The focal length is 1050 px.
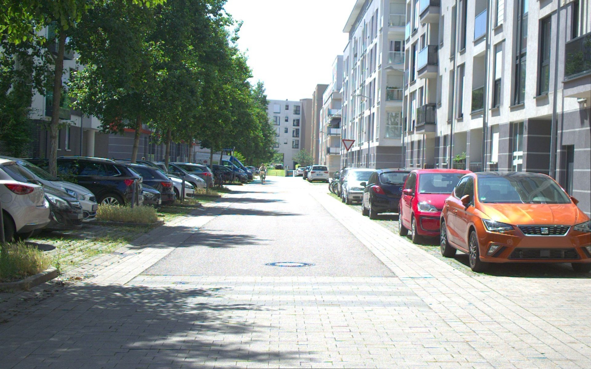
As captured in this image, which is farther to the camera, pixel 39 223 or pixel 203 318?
pixel 39 223

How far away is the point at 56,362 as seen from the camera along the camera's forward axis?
8152mm

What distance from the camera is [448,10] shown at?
50.6 meters

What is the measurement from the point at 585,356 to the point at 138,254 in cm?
1117

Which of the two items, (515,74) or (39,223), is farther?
(515,74)

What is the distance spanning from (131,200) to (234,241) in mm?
6713

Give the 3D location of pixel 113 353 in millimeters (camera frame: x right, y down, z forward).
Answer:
(-1469, 1405, 8621)

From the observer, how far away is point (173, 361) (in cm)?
831

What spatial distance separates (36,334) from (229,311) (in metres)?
2.36

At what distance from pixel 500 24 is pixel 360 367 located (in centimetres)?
3160

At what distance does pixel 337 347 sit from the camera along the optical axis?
9037 mm

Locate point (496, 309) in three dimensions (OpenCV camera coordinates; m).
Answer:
(2.22, 1.40, 11.57)

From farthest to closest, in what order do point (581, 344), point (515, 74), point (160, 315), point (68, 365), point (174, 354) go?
point (515, 74), point (160, 315), point (581, 344), point (174, 354), point (68, 365)

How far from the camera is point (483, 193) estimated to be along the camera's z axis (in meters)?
15.8

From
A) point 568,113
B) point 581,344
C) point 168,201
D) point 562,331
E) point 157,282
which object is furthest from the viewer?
point 168,201

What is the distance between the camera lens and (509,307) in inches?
454

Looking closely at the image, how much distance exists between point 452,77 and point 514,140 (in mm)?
14376

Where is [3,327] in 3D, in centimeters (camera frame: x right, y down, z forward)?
(-270, 136, 980)

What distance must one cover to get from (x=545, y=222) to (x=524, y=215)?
1.31 feet

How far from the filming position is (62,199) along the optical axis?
1989 centimetres

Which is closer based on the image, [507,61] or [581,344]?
[581,344]

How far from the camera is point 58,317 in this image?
10.3 meters

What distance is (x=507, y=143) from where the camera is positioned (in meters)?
36.3
